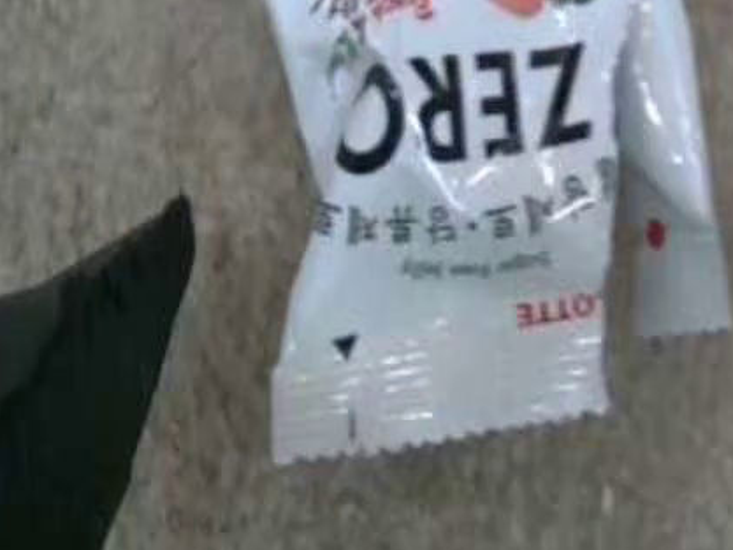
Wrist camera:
how far the point at column 443, row 122 from the white snack packet at column 457, row 113
Answer: 0.2 cm
What's the distance from my viewpoint to the white snack packet at column 457, row 113?
A) 12.3 cm
B) 21.5 cm
C) 7.0 cm
Answer: A
How far does the camera sit from the point at column 97, row 454?
A) 10.3 cm
B) 5.7 cm
Answer: A
Which sits in front relative to the camera, the point at column 354, row 53 or the point at column 57, row 385?
A) the point at column 354, row 53
B) the point at column 57, row 385
Answer: B
Is the point at column 443, row 122 nearer than 5 cm to the camera or not?
A) Yes
B) No
Answer: B
Length of the straight line joining the point at column 97, row 454 and the point at column 57, row 385?
A) 8.4 cm
B) 1.2 cm
C) 4.3 cm
D) 2.2 cm
Answer: B
